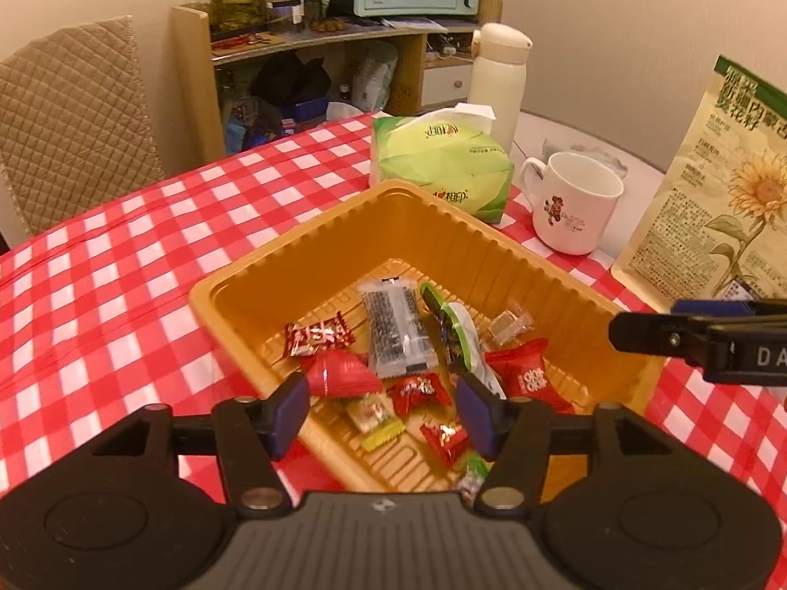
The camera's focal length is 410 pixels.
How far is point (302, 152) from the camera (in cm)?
52.6
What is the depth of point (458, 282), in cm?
34.8
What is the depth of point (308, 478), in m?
0.239
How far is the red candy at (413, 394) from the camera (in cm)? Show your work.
Physical span ~ 3.6 cm
Endpoints: (392, 400), (443, 386)
Apparent span = sqrt((443 - 392)**2 + (400 - 386)**2) = 53 px
Distance = focal length * physical span / apparent span = 410 * 3.6 / 53 = 27.8 cm
